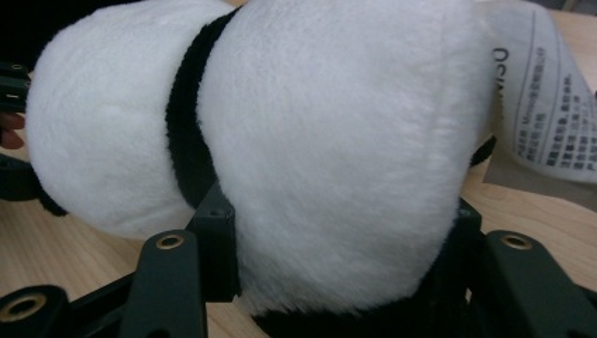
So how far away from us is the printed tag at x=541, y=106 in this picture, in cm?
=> approx. 6.4 cm
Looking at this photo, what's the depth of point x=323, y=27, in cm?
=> approx. 6.6 cm
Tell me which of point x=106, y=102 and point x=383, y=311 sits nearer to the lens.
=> point x=383, y=311
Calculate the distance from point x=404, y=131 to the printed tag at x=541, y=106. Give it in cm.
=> approx. 3.1 cm
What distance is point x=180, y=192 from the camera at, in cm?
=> approx. 9.9 cm
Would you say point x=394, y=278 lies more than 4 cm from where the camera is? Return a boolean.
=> true
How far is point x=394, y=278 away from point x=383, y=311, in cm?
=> approx. 1.1 cm
